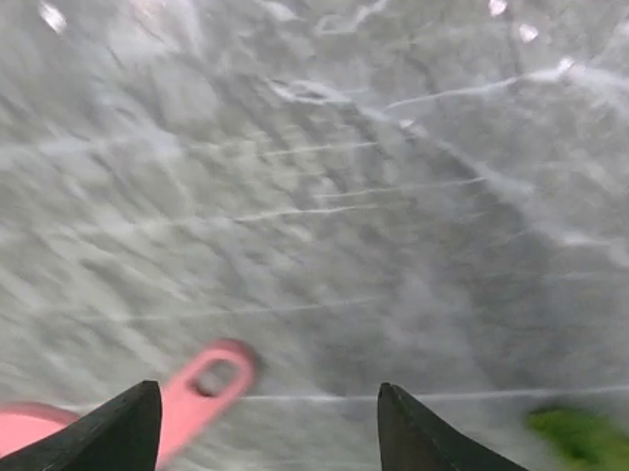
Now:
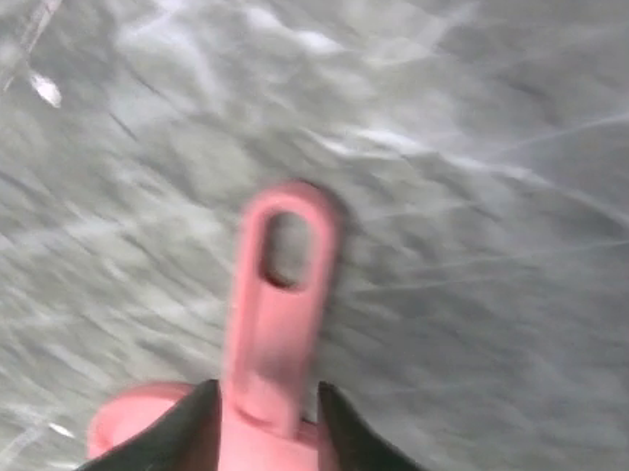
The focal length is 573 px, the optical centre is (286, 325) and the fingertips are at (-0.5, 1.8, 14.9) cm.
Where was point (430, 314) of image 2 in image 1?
[337, 236]
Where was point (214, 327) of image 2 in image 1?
[159, 247]
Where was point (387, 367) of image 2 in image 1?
[298, 284]
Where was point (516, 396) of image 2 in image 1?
[395, 310]
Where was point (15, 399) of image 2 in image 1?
out of view
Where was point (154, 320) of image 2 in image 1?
[103, 239]
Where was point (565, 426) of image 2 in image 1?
[428, 338]
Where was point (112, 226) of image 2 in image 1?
[83, 145]
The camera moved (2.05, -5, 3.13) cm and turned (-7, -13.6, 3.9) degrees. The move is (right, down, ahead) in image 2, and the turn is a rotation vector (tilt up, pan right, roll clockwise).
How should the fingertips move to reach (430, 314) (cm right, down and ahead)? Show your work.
Same point in image 1: (337, 236)
Lens distortion: small
Without the rotation = (337, 236) rotated by (7, 13.6, -3.9) degrees = (474, 147)
Shift in y = 147 − 314 = -167 px
Pixels from centre = 147 − 325 = -178 px
Depth = (focal length × move down − pixels from centre × move ahead) / shift = (573 × (-5) − (-178) × 3.13) / (-167) = (-2865 − (-557.14)) / (-167) = -2307.86 / (-167) = 13.8 cm
Right of the camera = (x − centre x) × depth / focal length = (430 − 286) × 13.8 / 573 = 3.5 cm
Down from the camera = (y − centre y) × depth / focal length = (314 − 325) × 13.8 / 573 = -0.3 cm
From the fingertips = (right, down, depth) − fingertips = (3.5, -0.3, 13.8) − (-0.5, 1.8, 14.9) = (4.0, -2.1, -1.1) cm
Between the fingers? no
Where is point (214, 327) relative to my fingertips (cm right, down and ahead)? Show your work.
Same point in image 1: (159, 247)
Lens distortion: small
Without the rotation = (159, 247) rotated by (7, 13.6, -3.9) degrees = (288, 181)
Shift in y = 181 − 327 = -146 px
Pixels from centre = 181 − 325 = -144 px
Depth = (focal length × move down − pixels from centre × move ahead) / shift = (573 × (-5) − (-144) × 3.13) / (-146) = (-2865 − (-450.72)) / (-146) = -2414.28 / (-146) = 16.5 cm
Right of the camera = (x − centre x) × depth / focal length = (214 − 286) × 16.5 / 573 = -2.1 cm
Down from the camera = (y − centre y) × depth / focal length = (327 − 325) × 16.5 / 573 = 0.1 cm
From the fingertips = (right, down, depth) − fingertips = (-2.1, 0.1, 16.5) − (-0.5, 1.8, 14.9) = (-1.6, -1.7, 1.6) cm
Between the fingers? no
